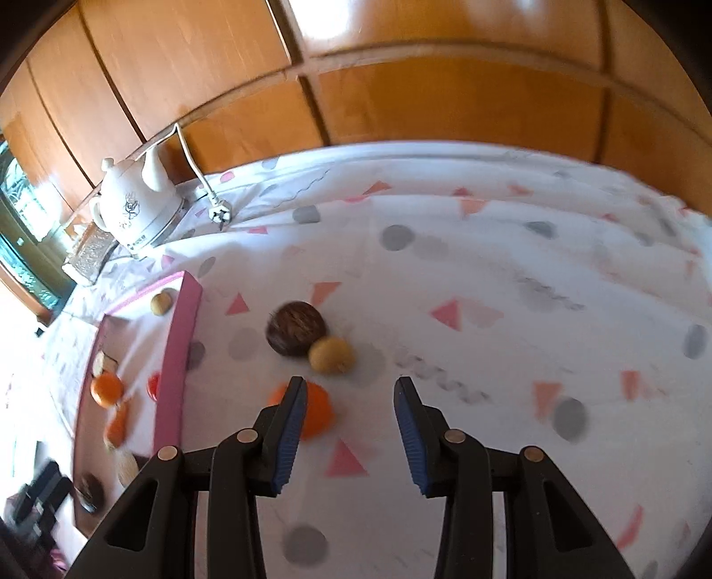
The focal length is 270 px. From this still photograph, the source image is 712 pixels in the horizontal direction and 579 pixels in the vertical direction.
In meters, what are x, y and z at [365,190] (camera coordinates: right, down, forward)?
(0.019, -0.139, 0.295)

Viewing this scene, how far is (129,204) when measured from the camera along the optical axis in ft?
1.029

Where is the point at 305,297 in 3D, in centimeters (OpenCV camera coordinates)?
(-3.7, -1.1, 23.0)

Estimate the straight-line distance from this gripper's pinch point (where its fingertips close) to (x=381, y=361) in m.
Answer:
0.059

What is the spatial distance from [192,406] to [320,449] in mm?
119

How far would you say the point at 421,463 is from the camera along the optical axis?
70 mm

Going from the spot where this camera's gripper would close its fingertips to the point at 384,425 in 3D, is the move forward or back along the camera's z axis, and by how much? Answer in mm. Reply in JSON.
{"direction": "forward", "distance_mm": 30}

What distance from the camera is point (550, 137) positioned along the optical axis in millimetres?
221

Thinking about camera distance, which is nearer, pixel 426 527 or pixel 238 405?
pixel 426 527

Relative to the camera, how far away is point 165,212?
37.5 cm

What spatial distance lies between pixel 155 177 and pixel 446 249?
449mm

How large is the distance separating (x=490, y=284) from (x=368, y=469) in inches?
6.35

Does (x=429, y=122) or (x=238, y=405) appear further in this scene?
(x=429, y=122)

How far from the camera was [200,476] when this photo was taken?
0.204 feet

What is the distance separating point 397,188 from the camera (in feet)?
0.932

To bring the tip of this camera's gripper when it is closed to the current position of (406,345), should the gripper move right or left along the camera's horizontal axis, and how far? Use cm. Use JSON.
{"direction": "right", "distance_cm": 3.8}

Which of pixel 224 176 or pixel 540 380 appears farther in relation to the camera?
pixel 224 176

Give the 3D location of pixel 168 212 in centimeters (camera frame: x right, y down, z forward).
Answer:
(-31.8, -17.3, 38.2)

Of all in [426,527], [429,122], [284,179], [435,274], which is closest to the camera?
[426,527]

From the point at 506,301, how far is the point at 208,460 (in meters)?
0.208

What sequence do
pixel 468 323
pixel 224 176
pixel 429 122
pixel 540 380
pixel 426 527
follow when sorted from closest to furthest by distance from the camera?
1. pixel 426 527
2. pixel 540 380
3. pixel 468 323
4. pixel 429 122
5. pixel 224 176

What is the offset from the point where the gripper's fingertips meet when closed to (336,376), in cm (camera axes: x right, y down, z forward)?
(-1.0, 0.9, 5.6)

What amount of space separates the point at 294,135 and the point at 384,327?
12.41 inches

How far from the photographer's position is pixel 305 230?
10.48 inches

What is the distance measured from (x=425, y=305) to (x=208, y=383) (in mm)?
186

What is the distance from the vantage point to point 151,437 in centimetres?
17.9

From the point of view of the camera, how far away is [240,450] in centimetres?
6.8
